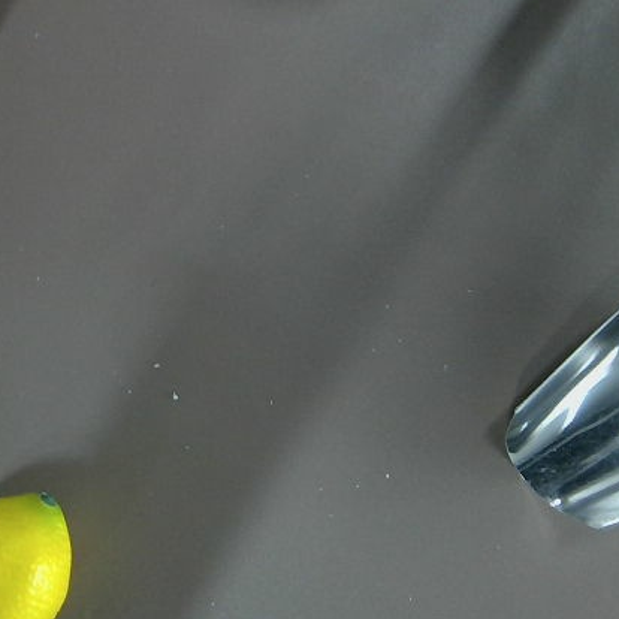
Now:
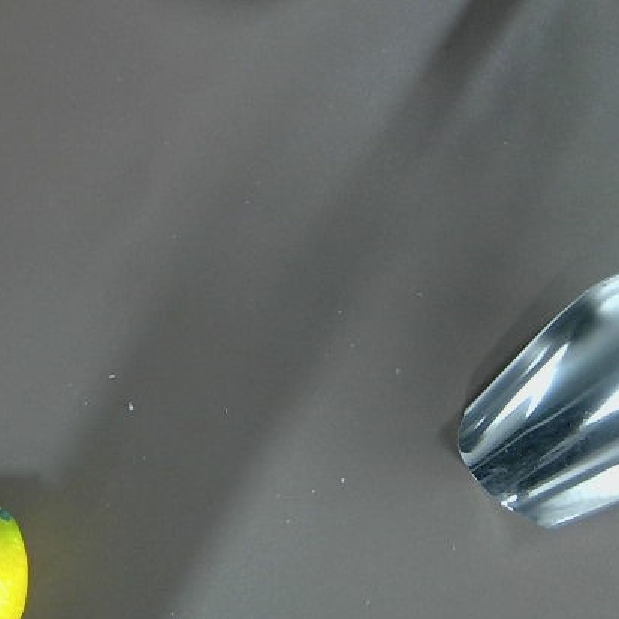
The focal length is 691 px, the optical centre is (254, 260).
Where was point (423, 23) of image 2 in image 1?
[478, 17]
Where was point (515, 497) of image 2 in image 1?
[562, 497]
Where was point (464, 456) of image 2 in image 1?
[512, 456]
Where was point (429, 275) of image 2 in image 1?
[479, 272]
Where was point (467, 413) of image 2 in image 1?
[516, 412]
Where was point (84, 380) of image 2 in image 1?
[129, 369]
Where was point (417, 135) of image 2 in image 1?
[470, 130]
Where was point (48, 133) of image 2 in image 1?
[98, 122]
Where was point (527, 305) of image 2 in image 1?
[578, 305]
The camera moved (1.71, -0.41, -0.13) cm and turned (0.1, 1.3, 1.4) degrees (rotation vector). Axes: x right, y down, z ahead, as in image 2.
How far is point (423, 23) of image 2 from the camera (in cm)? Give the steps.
In image 1: (478, 17)
Lens distortion: small
Without the rotation = (478, 17) rotated by (-0.1, -1.3, -1.4) degrees = (455, 15)
Disparity in x = 455 - 423 = 32 px
Pixels from centre = 455 - 254 = 201 px
Depth = (focal length * move right - pixels from centre * move ahead) / disparity = (691 * 1.71 - 201 * (-0.13)) / 32 = (1181.61 - (-26.13)) / 32 = 1207.74 / 32 = 37.7 cm
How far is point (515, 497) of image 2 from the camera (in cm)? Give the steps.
In image 1: (562, 497)
Lens distortion: small
Without the rotation = (562, 497) rotated by (-0.1, -1.3, -1.4) degrees = (549, 489)
Disparity in x = 549 - 515 = 34 px
Pixels from centre = 549 - 254 = 295 px
Depth = (focal length * move right - pixels from centre * move ahead) / disparity = (691 * 1.71 - 295 * (-0.13)) / 34 = (1181.61 - (-38.35)) / 34 = 1219.96 / 34 = 35.9 cm
